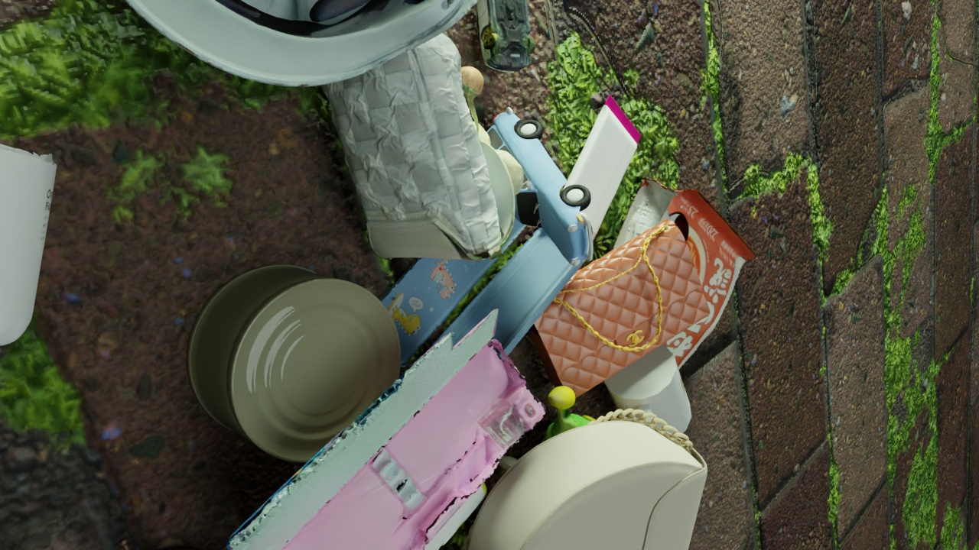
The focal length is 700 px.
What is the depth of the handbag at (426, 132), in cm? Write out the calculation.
Edge pixels: (414, 46), (479, 258)
True span ≈ 16.5 cm
Span in the image = √((479 − 414)² + (258 − 46)²) = 222 px
Depth = focal length × true span / span in the image = 700 × 16.5 / 222 = 52.0 cm
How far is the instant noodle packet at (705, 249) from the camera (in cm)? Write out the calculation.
Edge pixels: (627, 214), (722, 314)
True span ≈ 15.4 cm
Span in the image = √((722 − 627)² + (314 − 214)²) = 138 px
Depth = focal length × true span / span in the image = 700 × 15.4 / 138 = 78.1 cm
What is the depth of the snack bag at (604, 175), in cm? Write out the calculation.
Edge pixels: (609, 96), (591, 239)
True span ≈ 14.6 cm
Span in the image = √((609 − 591)² + (239 − 96)²) = 144 px
Depth = focal length × true span / span in the image = 700 × 14.6 / 144 = 71.0 cm
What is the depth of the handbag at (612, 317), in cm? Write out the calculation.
Edge pixels: (540, 354), (693, 259)
True span ≈ 17.7 cm
Span in the image = √((693 − 540)² + (354 − 259)²) = 180 px
Depth = focal length × true span / span in the image = 700 × 17.7 / 180 = 68.8 cm
